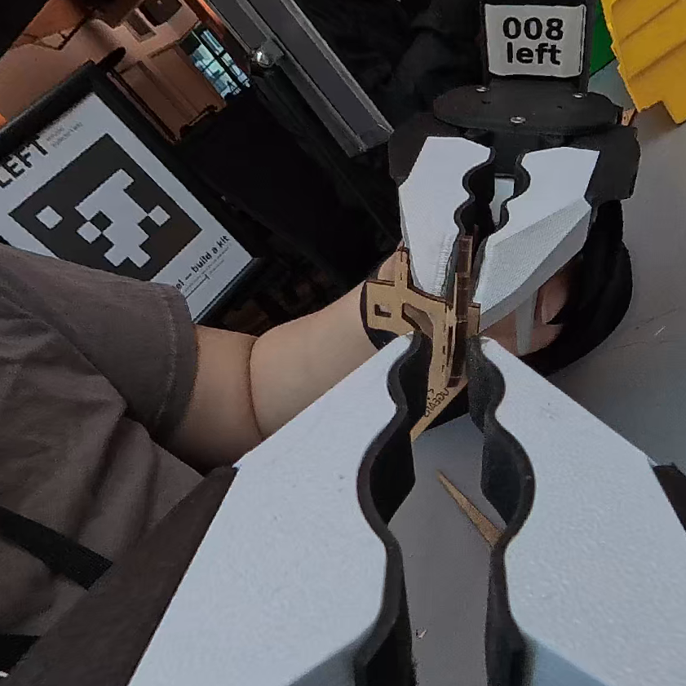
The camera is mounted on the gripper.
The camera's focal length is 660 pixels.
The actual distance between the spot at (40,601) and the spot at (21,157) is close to 64.9 cm.
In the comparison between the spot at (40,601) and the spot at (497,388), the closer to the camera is the spot at (497,388).
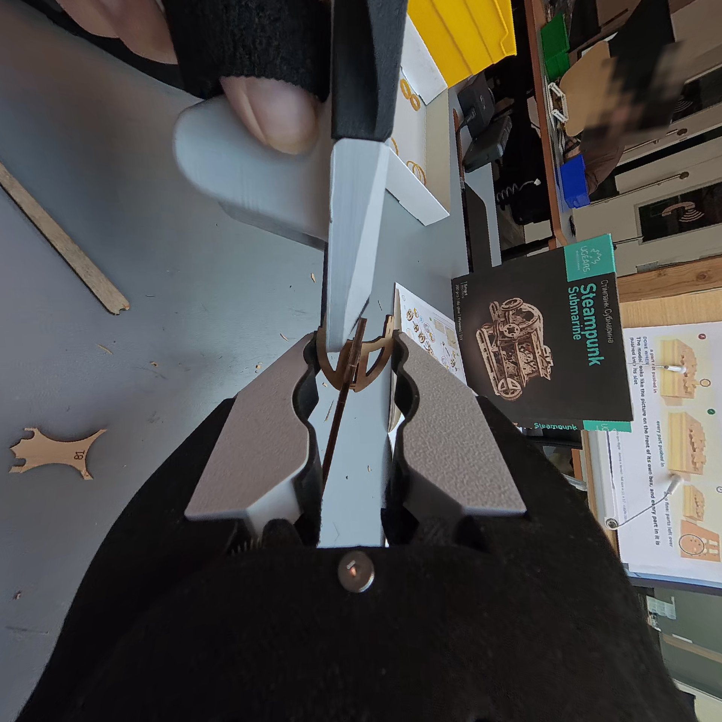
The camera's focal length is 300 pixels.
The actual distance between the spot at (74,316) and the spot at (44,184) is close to 5.6 cm.
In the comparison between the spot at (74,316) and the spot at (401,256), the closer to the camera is the spot at (74,316).
